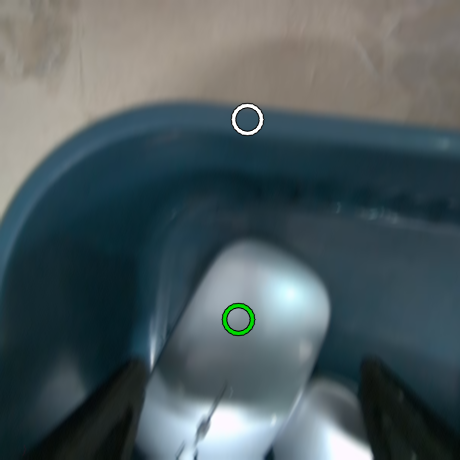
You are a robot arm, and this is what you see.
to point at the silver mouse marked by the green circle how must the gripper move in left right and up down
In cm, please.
0.6 left, 1.3 up
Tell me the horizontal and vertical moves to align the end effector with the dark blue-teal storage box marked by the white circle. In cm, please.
0.2 left, 8.2 up
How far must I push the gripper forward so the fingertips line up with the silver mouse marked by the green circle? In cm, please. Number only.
1.3
